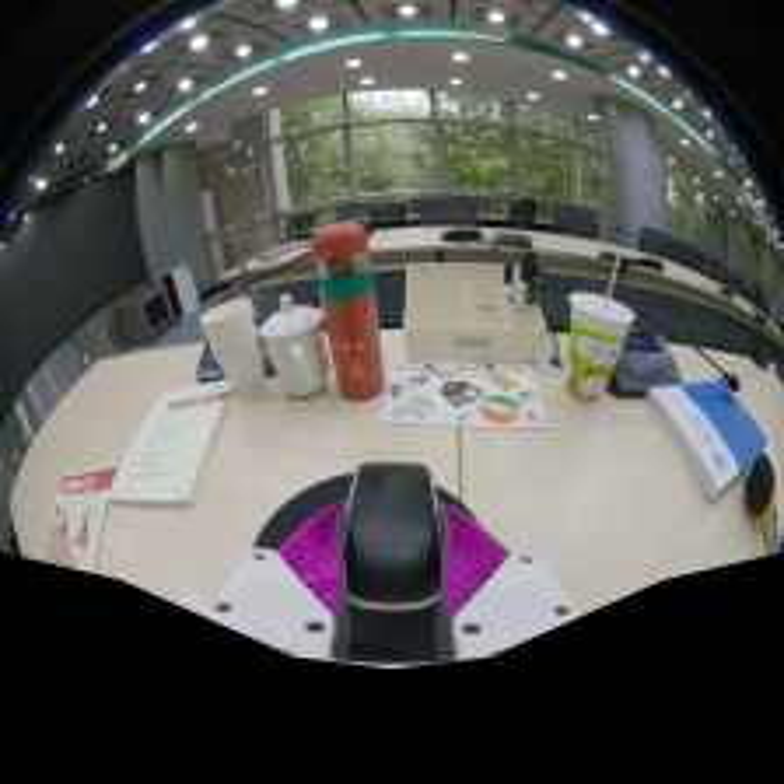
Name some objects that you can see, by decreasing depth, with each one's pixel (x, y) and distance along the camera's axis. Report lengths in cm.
beige storage box: [453, 309]; 47.2 cm
sticker sheet: [505, 397]; 39.2 cm
white lidded mug: [295, 337]; 36.4 cm
white paper booklet: [162, 463]; 31.8 cm
red thermos bottle: [341, 253]; 30.3 cm
white paper cup: [600, 327]; 28.5 cm

